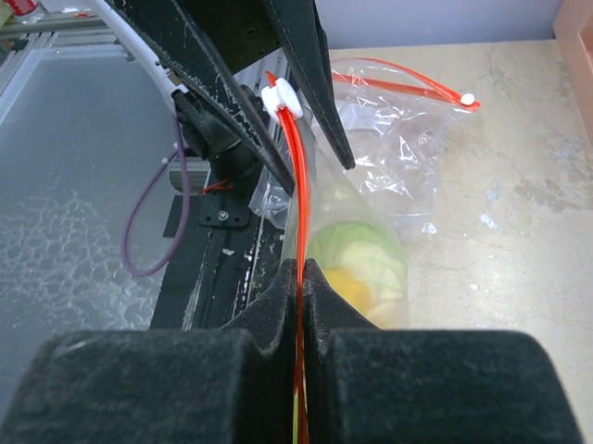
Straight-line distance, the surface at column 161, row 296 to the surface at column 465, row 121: nineteen inches.
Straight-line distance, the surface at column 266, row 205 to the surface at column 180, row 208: five inches.
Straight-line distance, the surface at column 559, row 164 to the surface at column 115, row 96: twenty-seven inches.
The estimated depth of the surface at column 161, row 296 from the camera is seventeen inches.
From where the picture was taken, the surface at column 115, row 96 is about twenty-five inches away.
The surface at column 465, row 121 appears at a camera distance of twenty inches.
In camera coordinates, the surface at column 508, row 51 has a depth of twenty-two inches.
